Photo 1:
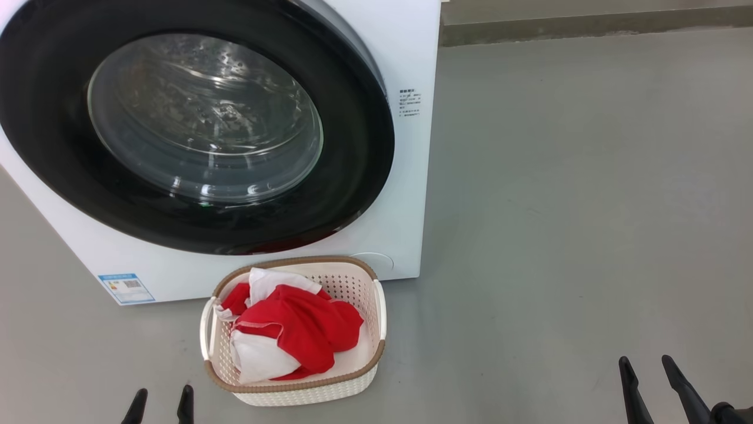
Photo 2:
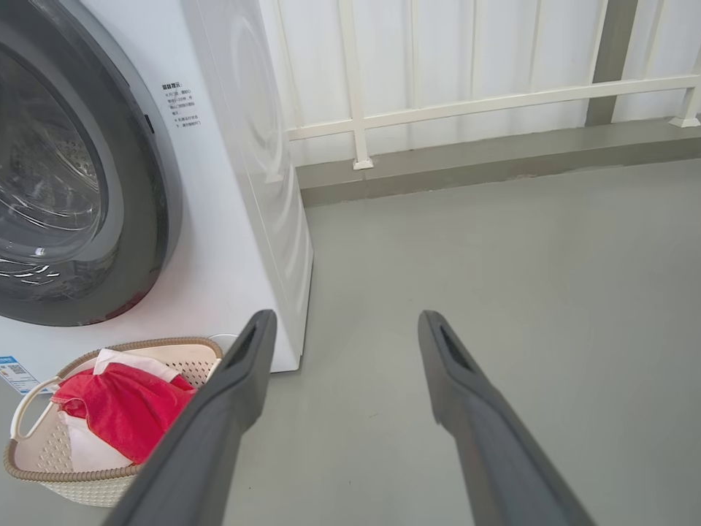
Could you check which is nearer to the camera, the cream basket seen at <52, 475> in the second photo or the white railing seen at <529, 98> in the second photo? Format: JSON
{"answer": "cream basket"}

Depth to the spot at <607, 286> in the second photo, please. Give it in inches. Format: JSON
{"answer_in": 32.8}

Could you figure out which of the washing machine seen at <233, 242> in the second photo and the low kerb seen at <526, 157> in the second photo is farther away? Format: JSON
{"answer": "low kerb"}

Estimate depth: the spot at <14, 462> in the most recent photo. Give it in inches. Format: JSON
{"answer_in": 18.0}

